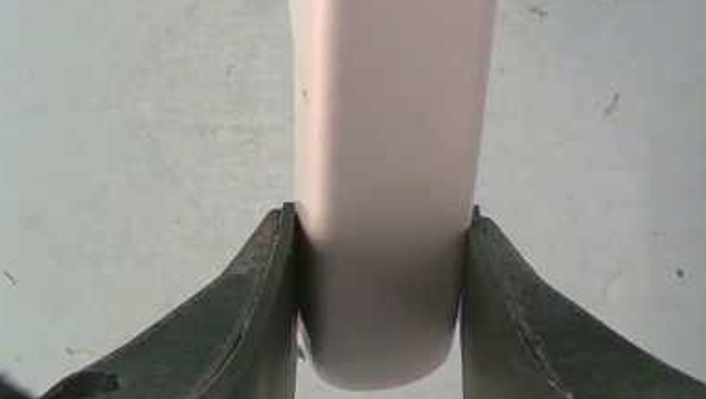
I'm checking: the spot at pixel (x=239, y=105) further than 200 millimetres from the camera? Yes.
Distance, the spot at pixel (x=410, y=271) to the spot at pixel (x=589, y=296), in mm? 122 millimetres.
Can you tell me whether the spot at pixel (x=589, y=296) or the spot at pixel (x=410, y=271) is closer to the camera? The spot at pixel (x=410, y=271).
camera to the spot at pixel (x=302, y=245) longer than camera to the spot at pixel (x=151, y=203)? No.
